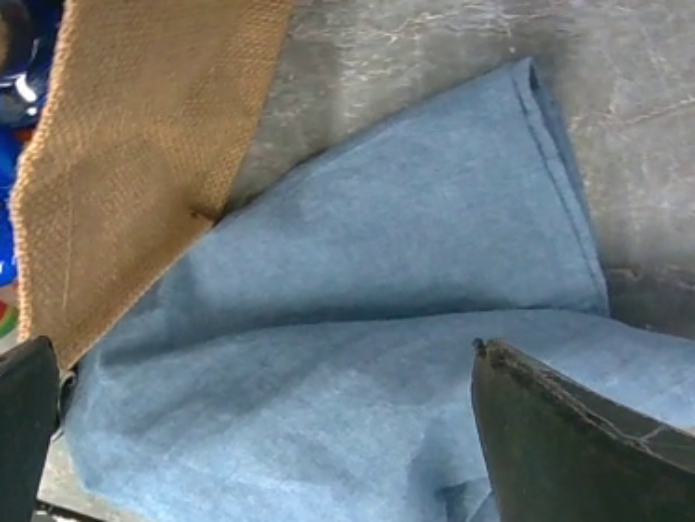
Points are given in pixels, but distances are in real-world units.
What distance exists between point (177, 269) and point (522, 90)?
16.8 cm

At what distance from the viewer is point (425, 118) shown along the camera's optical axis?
11.49 inches

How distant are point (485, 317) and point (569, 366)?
0.128 feet

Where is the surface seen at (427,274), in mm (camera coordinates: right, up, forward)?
(32, -6, 307)

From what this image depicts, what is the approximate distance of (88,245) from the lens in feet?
0.77

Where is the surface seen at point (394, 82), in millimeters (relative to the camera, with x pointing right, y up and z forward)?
(19, 74, 310)

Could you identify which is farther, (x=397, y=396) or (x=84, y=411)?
(x=84, y=411)

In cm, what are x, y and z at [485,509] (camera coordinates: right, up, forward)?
(6.0, -10.9, 32.3)

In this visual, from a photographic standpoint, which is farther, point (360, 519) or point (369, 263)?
point (369, 263)

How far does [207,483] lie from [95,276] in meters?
0.10

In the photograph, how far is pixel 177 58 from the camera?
0.779 ft

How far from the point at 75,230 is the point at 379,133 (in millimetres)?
134

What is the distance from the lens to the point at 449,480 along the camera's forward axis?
0.993ft

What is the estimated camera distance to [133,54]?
202 millimetres

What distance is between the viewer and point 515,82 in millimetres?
277

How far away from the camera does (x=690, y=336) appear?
326mm

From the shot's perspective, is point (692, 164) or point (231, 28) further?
point (692, 164)

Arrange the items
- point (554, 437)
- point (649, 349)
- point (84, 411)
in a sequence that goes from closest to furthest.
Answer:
point (554, 437) < point (649, 349) < point (84, 411)

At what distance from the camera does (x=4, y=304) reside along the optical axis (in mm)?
231

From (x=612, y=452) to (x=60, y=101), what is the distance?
148 millimetres

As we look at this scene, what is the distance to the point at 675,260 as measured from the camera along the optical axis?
0.32 metres

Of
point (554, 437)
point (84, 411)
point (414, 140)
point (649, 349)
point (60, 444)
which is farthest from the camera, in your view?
point (60, 444)

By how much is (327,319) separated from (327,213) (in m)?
0.05
